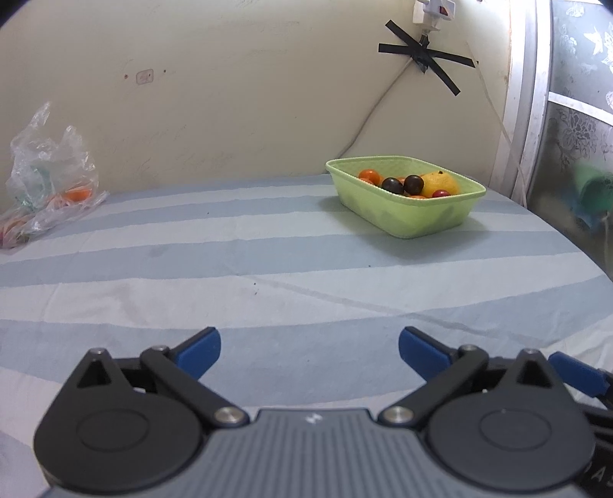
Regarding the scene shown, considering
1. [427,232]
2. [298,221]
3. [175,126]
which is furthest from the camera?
[175,126]

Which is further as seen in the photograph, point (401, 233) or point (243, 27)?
point (243, 27)

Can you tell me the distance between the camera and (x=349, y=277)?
24.5 centimetres

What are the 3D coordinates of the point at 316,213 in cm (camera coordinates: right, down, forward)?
(0.4, -6.1, 35.0)

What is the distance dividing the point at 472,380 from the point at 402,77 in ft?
1.766

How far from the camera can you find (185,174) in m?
0.474

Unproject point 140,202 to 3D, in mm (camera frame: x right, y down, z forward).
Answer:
(-286, -102, 403)

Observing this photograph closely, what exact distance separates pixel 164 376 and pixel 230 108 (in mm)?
472

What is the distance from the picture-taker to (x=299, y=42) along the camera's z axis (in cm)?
37.4

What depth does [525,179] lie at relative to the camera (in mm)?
517

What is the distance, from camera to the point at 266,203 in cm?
37.8

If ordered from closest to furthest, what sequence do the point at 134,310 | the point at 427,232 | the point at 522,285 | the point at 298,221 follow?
1. the point at 134,310
2. the point at 522,285
3. the point at 427,232
4. the point at 298,221

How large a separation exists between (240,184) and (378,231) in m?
0.267

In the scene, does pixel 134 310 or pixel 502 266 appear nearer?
pixel 134 310

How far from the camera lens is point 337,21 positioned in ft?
1.170

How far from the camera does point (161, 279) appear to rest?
0.774ft

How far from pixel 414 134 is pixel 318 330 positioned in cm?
47.7

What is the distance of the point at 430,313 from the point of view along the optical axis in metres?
0.209

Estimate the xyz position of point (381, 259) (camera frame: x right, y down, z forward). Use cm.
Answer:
(6.5, -0.3, 26.8)

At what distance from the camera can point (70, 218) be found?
0.351m

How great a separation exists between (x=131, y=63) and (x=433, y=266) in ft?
1.838

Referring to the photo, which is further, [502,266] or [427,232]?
[427,232]

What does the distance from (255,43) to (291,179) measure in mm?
254
